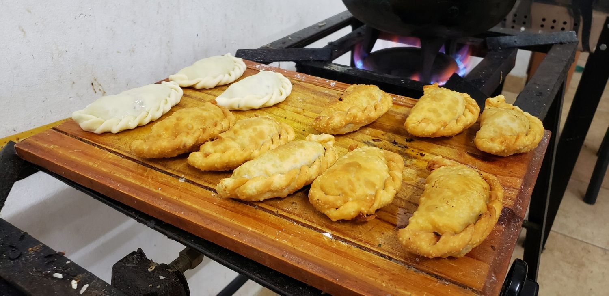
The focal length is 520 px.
Query: How do the empanada pastry seen at 280,170 and the gas stove burner compare, which is closer to the camera?
Result: The empanada pastry
Query: Which of the empanada pastry seen at 280,170 and the gas stove burner is the physically bigger object?
Result: The gas stove burner
